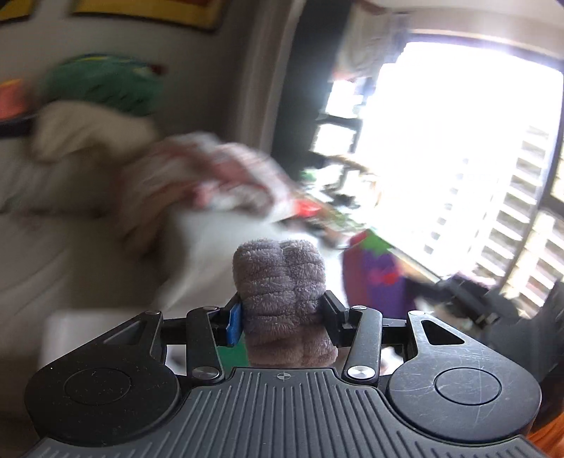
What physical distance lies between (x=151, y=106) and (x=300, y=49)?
594 mm

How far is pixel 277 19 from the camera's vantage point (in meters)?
0.70

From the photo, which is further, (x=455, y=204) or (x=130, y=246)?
(x=455, y=204)

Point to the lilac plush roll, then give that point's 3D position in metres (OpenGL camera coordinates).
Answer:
[280, 285], at (-0.001, -0.026, -0.129)

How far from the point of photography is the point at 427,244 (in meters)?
2.30

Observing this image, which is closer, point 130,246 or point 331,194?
point 130,246

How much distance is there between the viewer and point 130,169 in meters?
0.65

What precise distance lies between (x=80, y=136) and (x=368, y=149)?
269.2cm

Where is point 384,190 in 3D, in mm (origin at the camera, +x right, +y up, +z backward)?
(938, 398, -2301)

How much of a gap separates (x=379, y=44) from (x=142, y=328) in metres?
2.00

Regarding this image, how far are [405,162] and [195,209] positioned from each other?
8.108 feet

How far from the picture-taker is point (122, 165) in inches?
28.92

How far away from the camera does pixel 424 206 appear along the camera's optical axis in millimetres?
2335

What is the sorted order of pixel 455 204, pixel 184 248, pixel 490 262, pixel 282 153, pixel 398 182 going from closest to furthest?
1. pixel 184 248
2. pixel 282 153
3. pixel 490 262
4. pixel 455 204
5. pixel 398 182

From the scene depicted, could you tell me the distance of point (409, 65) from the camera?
208.2 cm

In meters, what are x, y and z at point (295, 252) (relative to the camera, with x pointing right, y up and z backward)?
(0.007, -0.010, -0.141)

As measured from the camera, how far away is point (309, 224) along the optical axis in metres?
2.69

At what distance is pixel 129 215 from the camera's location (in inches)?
25.36
